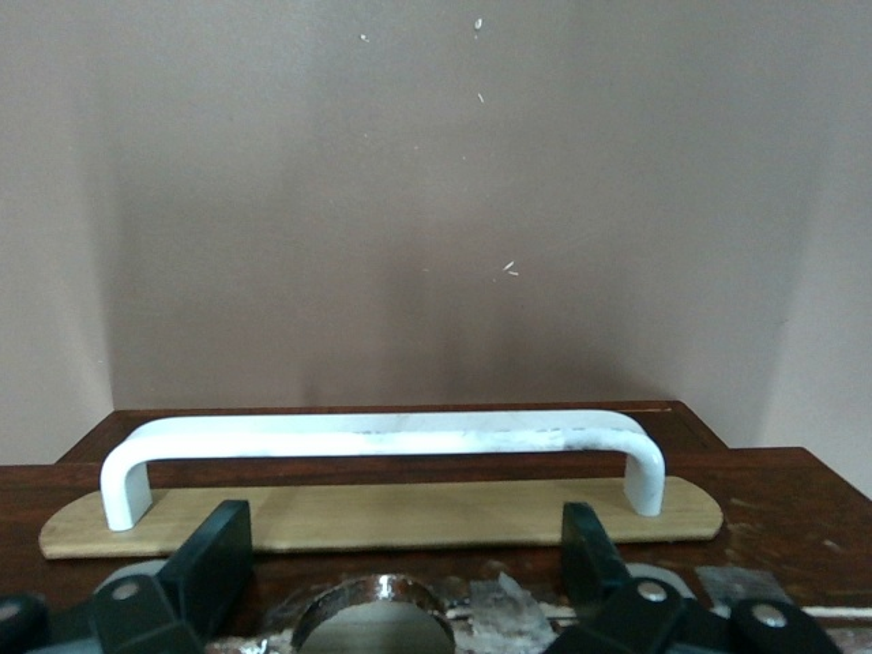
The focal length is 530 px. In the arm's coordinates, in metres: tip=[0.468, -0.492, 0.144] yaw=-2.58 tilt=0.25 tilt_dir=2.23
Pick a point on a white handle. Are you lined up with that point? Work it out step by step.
White handle: pixel (477, 432)
Spot straight below the gripper: (407, 532)
Offset right in the image ≈ 0.022 m
Offset up in the image ≈ 0.032 m
Image right, in the arm's axes = (cos(yaw), sin(yaw)) = (cos(-2.58), sin(-2.58)) = (-0.846, -0.533)
Image up, in the arm's axes = (-sin(yaw), cos(yaw)) = (0.533, -0.846)
Move = offset right · image right + offset up · image up = 0.022 · (-0.846, -0.533) + 0.032 · (0.533, -0.846) = (-0.002, -0.039) m
New position = tip + move = (0.468, -0.492) + (-0.002, -0.039) = (0.466, -0.531) m
Length of the move = √((-0.002)² + (-0.039)²) = 0.039 m
Lined up (within 0.02 m)? 0.039 ≥ 0.02, so no
